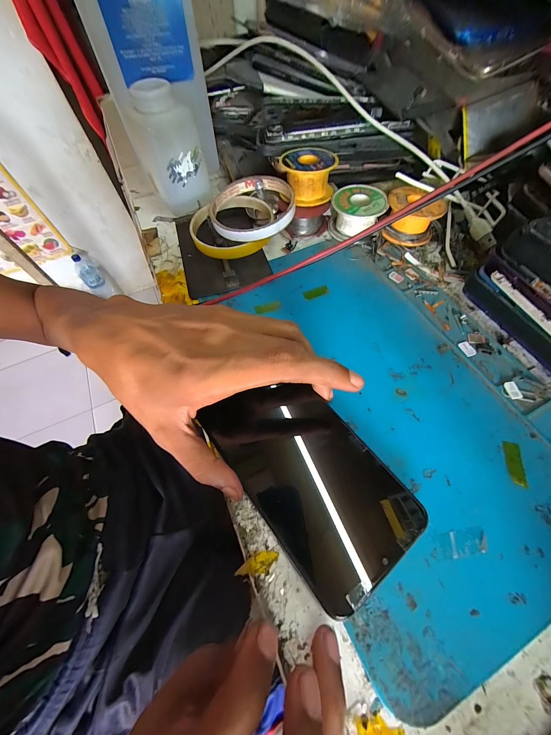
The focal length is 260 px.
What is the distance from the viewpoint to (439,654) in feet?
0.406

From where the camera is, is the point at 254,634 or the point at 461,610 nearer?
the point at 254,634

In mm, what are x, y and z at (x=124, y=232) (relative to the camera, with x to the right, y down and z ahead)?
(-687, -614, 1174)

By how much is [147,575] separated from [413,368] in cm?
40.3

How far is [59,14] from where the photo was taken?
0.810 m

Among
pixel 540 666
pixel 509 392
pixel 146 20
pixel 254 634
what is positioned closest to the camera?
pixel 254 634

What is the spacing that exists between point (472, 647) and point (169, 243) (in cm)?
36.9

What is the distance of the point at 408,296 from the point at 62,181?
4.587ft

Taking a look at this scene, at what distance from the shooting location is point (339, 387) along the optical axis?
0.127m

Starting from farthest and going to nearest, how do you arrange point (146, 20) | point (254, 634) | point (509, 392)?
point (146, 20) > point (509, 392) > point (254, 634)

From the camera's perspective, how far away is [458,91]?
244 millimetres

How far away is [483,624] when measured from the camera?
12.8cm

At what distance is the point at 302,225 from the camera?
0.256 m

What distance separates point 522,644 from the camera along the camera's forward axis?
125 mm

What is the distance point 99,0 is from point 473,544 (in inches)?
19.89

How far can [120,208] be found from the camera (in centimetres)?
114.2

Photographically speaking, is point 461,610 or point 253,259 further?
point 253,259

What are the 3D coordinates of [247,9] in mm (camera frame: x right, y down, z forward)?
(-39, -496, 356)

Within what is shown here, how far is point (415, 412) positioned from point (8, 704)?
1.446ft

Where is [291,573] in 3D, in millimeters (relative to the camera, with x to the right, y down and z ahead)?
(9, 112, 140)

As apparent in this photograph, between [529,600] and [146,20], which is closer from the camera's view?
[529,600]

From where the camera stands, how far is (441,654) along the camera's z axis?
0.124 metres

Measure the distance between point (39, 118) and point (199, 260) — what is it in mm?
1226
